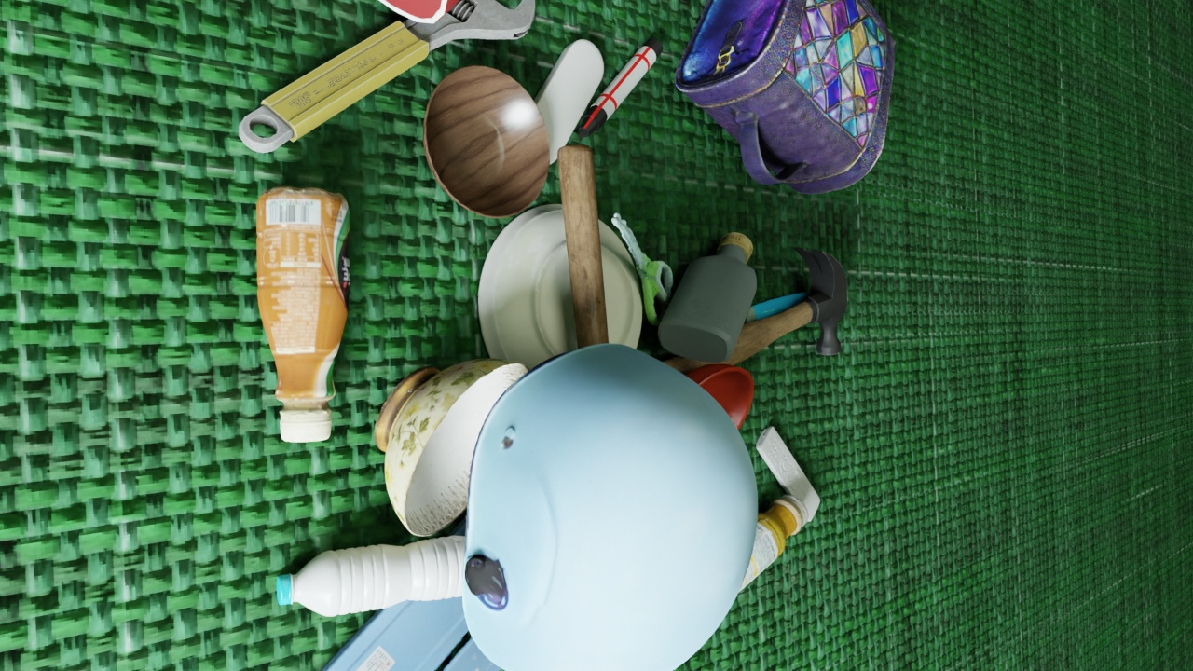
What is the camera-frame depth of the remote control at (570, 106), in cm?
75.6
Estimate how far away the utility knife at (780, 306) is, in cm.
98.4
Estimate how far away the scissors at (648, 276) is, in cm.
76.8
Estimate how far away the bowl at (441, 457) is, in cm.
62.1
